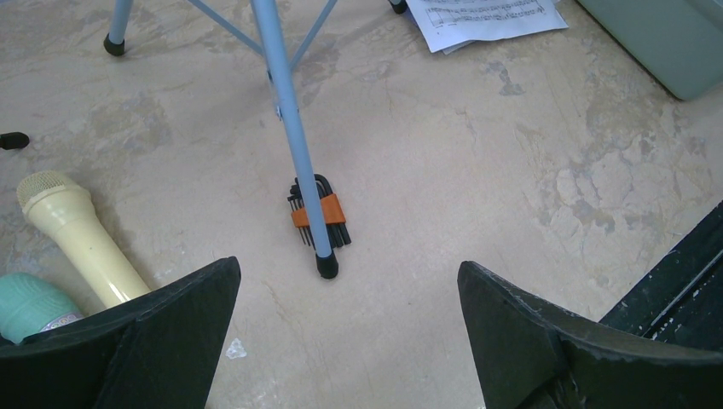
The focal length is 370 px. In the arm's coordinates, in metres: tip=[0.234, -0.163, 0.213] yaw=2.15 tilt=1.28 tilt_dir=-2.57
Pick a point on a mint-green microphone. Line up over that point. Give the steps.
Mint-green microphone: pixel (38, 308)
Where the gripper would land: (348, 328)
Gap right in the image ≈ -0.244 m
Gap up in the image ≈ 0.005 m
Image right, in the arm's axes = (cos(yaw), sin(yaw)) = (cos(2.15), sin(2.15)) = (-0.547, 0.837)
Image up, in the arm's axes = (-sin(yaw), cos(yaw)) = (-0.837, -0.547)
Move = gap right * image right + gap up * image up = -0.244 * (-0.547, 0.837) + 0.005 * (-0.837, -0.547) = (0.129, -0.207) m
New position = tip + move = (0.234, -0.163) + (0.129, -0.207) = (0.363, -0.370) m
Length of the move = sqrt(0.129^2 + (-0.207)^2) = 0.244 m
Lined up already (within 0.02 m)? 0.244 >= 0.02, so no
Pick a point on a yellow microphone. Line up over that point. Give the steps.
Yellow microphone: pixel (59, 210)
Where the gripper would land: (348, 328)
Gap right in the image ≈ -0.252 m
Gap up in the image ≈ 0.087 m
Image right, in the arm's axes = (cos(yaw), sin(yaw)) = (cos(2.15), sin(2.15)) = (-0.547, 0.837)
Image up, in the arm's axes = (-sin(yaw), cos(yaw)) = (-0.837, -0.547)
Move = gap right * image right + gap up * image up = -0.252 * (-0.547, 0.837) + 0.087 * (-0.837, -0.547) = (0.065, -0.259) m
New position = tip + move = (0.234, -0.163) + (0.065, -0.259) = (0.299, -0.422) m
Length of the move = sqrt(0.065^2 + (-0.259)^2) = 0.267 m
Lined up already (within 0.02 m)? 0.267 >= 0.02, so no
